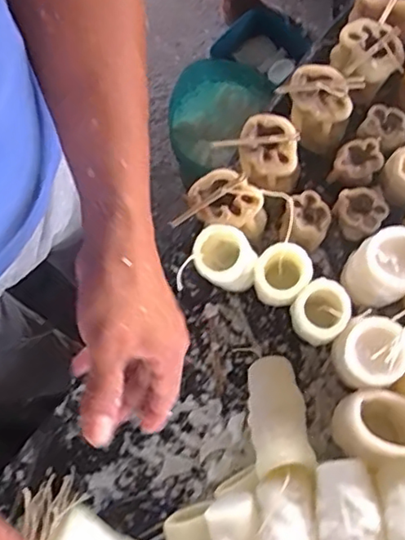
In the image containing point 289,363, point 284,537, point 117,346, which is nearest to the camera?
point 117,346

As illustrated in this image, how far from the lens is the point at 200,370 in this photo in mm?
614

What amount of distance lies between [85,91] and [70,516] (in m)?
0.296

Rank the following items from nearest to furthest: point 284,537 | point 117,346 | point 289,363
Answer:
1. point 117,346
2. point 284,537
3. point 289,363

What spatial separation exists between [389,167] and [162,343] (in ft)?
1.003

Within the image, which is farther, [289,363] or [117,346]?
[289,363]

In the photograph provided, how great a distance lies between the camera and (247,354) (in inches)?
24.04

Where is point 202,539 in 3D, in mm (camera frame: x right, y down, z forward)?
(3, 235, 527)

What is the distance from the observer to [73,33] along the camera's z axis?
0.370 meters

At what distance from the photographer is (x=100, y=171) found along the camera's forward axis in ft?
1.269

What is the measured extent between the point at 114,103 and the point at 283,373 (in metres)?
0.316

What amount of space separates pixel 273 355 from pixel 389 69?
32.4 centimetres

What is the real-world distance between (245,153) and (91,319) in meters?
0.281

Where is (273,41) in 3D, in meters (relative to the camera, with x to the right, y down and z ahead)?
(0.165, -0.517, 1.269)

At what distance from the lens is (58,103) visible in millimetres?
400

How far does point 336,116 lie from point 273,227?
0.138 meters

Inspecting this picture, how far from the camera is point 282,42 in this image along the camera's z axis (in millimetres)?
1262

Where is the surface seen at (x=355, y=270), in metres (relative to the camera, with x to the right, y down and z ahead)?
(0.152, 0.000, 0.554)

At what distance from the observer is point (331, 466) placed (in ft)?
1.651

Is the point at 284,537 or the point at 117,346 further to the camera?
the point at 284,537

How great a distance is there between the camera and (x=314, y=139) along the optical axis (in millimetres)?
631

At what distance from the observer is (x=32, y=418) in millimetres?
1386
